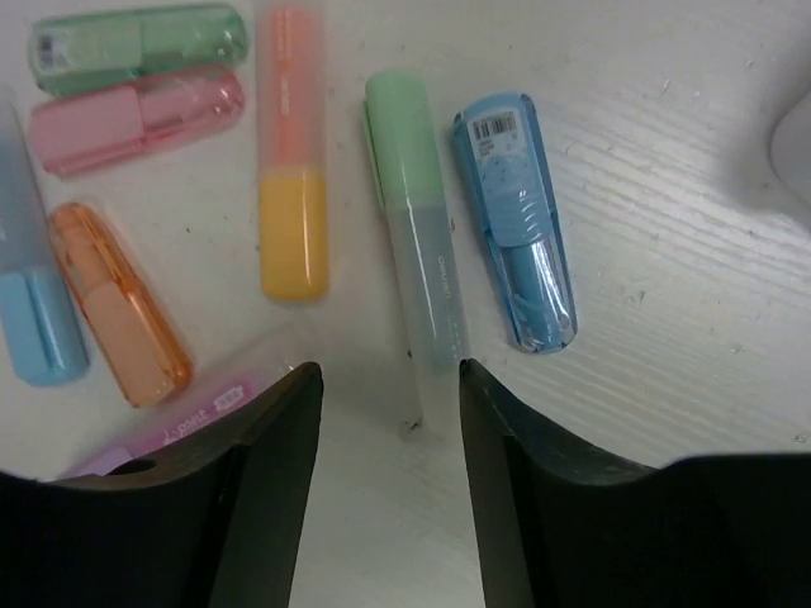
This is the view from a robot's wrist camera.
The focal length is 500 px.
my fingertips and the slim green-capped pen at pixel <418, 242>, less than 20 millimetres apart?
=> No
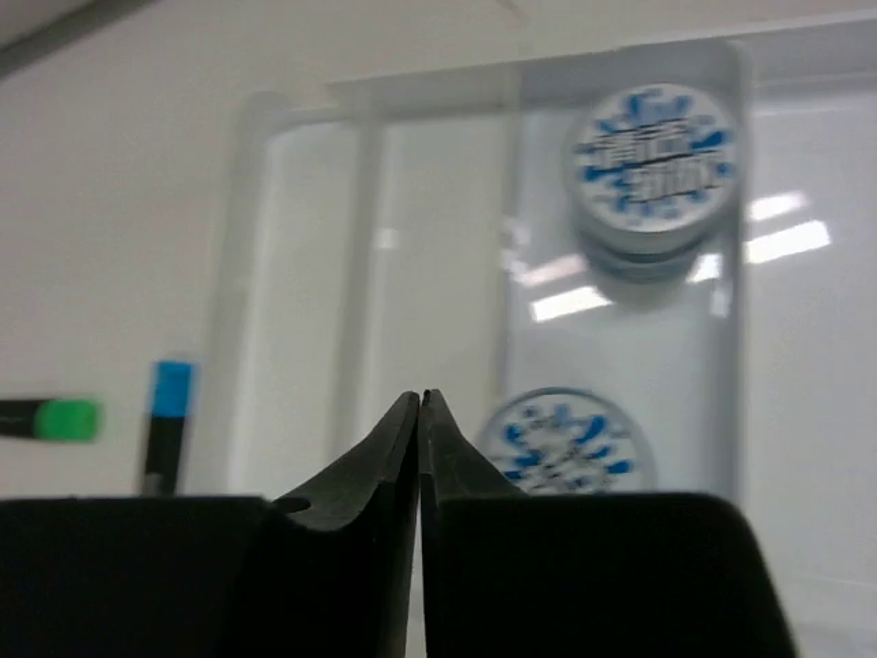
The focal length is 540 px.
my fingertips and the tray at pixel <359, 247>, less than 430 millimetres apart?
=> Yes
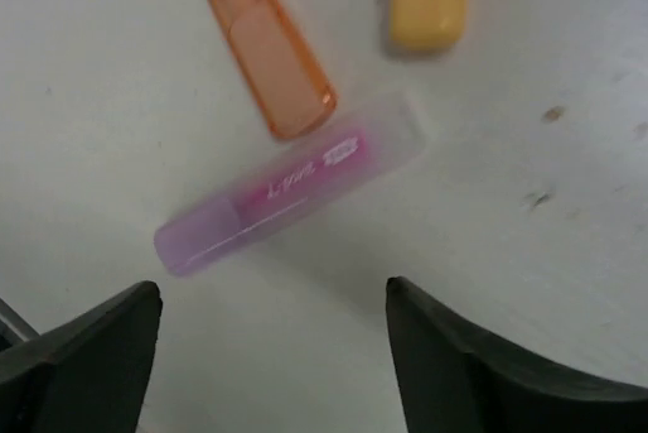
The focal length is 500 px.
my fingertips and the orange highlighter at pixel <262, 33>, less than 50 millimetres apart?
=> No
